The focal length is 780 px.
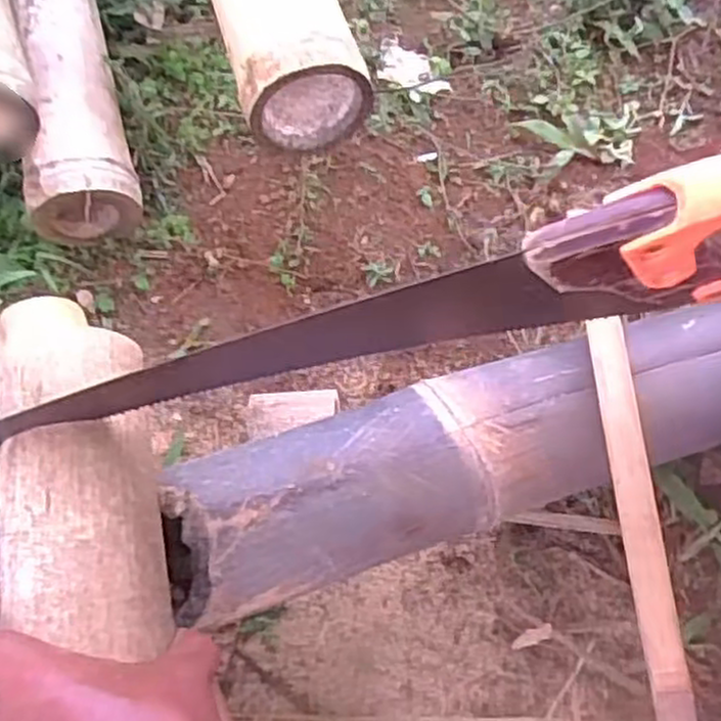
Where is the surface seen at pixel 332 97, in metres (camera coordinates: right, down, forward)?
(-0.021, -0.199, 0.582)

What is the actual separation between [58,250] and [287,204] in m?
0.203

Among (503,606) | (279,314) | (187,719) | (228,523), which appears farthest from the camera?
(279,314)

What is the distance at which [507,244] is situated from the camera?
2.226 ft

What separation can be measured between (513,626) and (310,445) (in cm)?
20.3

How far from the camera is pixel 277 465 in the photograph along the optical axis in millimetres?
465

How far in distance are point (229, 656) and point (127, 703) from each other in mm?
233

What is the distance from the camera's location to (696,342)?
494 mm

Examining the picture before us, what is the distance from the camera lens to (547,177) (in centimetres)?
71.4

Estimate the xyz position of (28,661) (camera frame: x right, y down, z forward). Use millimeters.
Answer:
(-140, 126, 353)

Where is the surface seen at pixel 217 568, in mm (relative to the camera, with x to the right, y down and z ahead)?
(-77, 113, 445)

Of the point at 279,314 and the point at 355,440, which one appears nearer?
the point at 355,440

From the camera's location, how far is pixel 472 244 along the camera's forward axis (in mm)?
685

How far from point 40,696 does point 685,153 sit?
0.671 meters

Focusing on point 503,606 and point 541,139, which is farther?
point 541,139

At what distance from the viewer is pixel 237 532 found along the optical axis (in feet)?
1.463

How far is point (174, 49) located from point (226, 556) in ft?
1.832

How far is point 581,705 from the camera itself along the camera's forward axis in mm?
518

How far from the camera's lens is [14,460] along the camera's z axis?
409mm

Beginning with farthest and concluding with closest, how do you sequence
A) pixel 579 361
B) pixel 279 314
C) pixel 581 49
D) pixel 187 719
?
pixel 581 49
pixel 279 314
pixel 579 361
pixel 187 719

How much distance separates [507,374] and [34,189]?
408mm

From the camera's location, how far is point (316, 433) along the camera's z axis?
1.567 feet

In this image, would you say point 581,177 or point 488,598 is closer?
point 488,598
